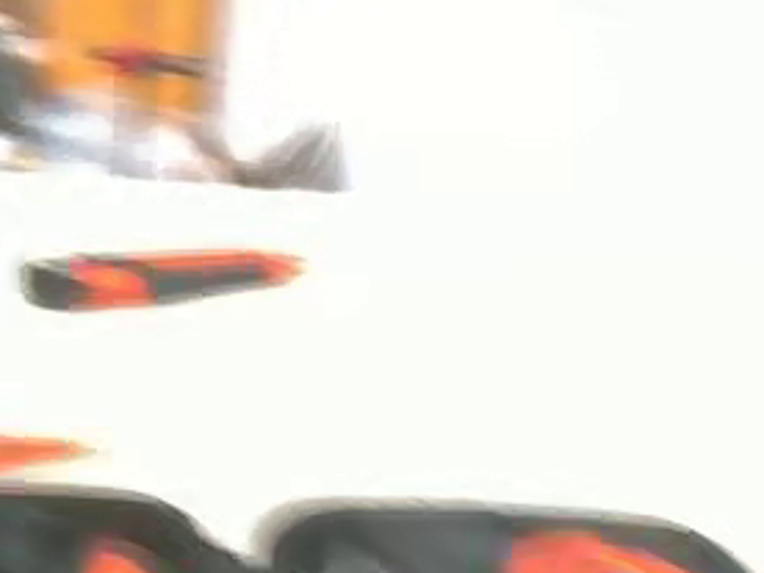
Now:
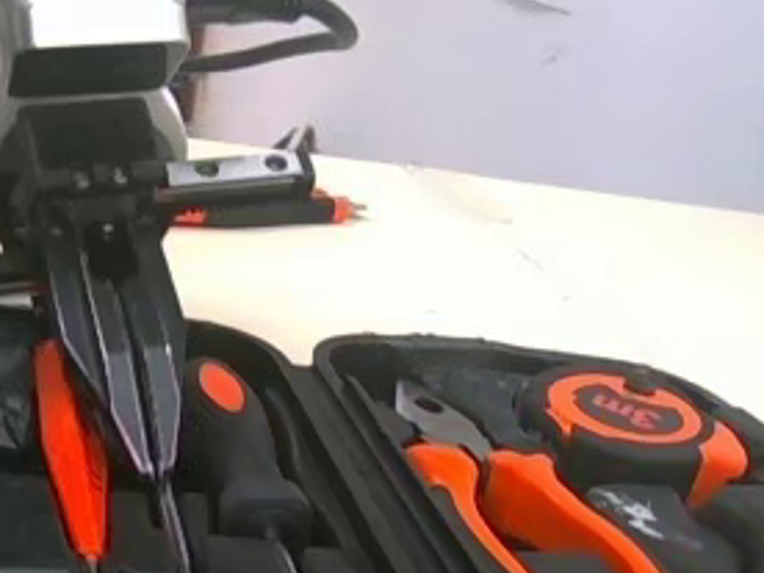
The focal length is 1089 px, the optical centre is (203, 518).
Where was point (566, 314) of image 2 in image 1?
[587, 415]
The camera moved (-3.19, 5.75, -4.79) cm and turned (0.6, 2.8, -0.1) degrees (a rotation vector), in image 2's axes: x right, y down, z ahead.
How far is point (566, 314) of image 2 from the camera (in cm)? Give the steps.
In image 1: (587, 415)
Lens distortion: small
Without the rotation = (587, 415) rotated by (-0.6, -2.8, 0.1) degrees = (528, 429)
Disparity in y = 429 - 314 = 115 px
Pixels from centre = 429 - 518 = -89 px
Depth = (focal length * move down - pixels from centre * move ahead) / disparity = (1089 * 5.75 - (-89) * (-4.79)) / 115 = (6261.75 - 426.31) / 115 = 5835.44 / 115 = 50.7 cm
